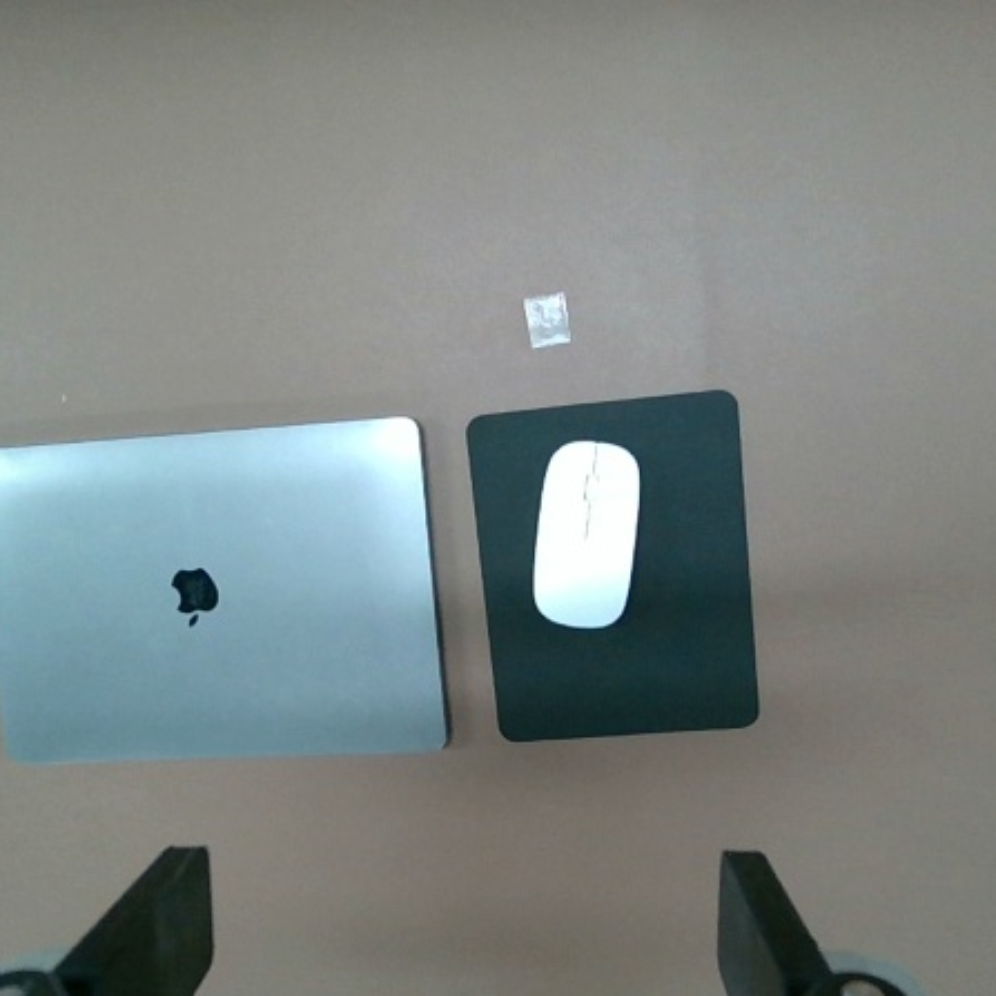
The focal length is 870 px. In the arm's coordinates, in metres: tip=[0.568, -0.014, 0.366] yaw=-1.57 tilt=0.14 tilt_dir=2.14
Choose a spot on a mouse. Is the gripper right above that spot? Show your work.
Mouse: at (587, 535)
Spot straight below the gripper: (574, 553)
Gap right in the image ≈ 0.007 m
Gap up in the image ≈ 0.010 m
Image right, in the arm's axes = (cos(yaw), sin(yaw)) = (cos(-1.57), sin(-1.57)) = (0.001, -1.000)
Image up, in the arm's axes = (-sin(yaw), cos(yaw)) = (1.000, 0.001)
Move = gap right × image right + gap up × image up = 0.007 × (0.001, -1.000) + 0.010 × (1.000, 0.001) = (0.010, -0.007) m
New position = tip + move = (0.568, -0.014) + (0.010, -0.007) = (0.578, -0.021) m
Length of the move = √(0.010² + (-0.007)²) = 0.012 m
Lined up (within 0.02 m)? 0.012 < 0.02, so yes
